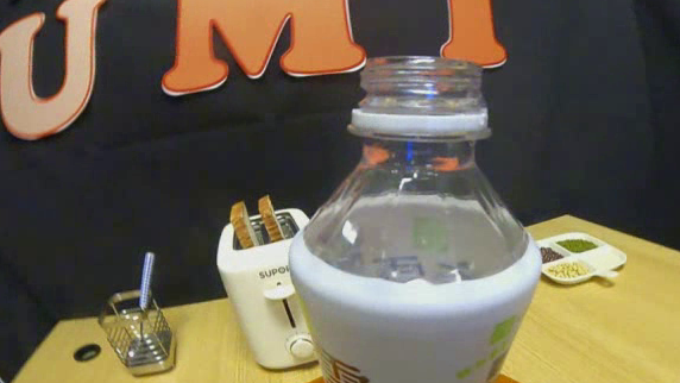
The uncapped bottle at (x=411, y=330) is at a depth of 0.069m.
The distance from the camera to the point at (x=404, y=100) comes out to 0.081m.
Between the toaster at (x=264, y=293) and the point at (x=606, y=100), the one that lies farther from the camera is the point at (x=606, y=100).
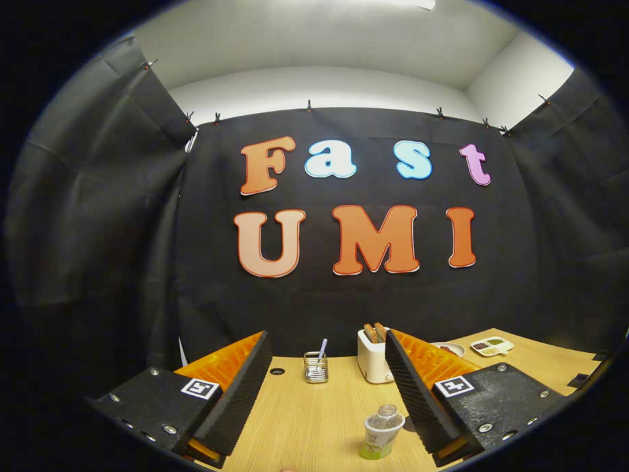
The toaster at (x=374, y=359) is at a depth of 0.525m.
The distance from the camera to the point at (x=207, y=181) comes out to 0.952m.
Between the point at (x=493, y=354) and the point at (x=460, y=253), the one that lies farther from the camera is the point at (x=460, y=253).
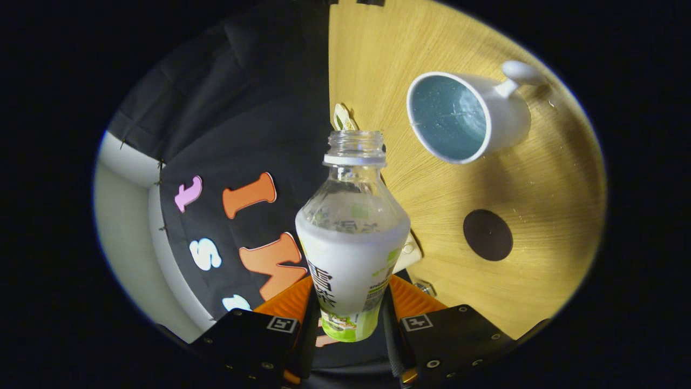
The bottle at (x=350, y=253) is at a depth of 0.073m.
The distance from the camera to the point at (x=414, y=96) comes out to 0.108m.
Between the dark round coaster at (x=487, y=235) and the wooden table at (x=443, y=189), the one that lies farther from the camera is the wooden table.
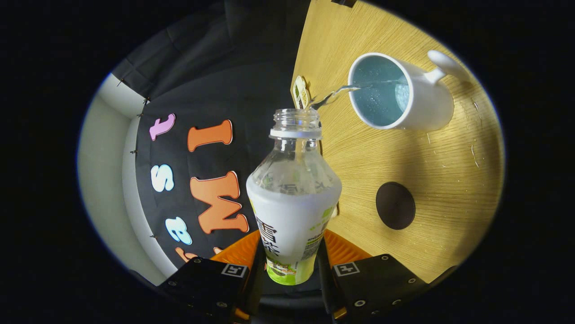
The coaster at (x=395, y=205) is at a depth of 0.252m.
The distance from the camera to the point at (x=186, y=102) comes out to 0.758m.
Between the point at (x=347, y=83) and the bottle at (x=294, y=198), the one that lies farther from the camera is the point at (x=347, y=83).
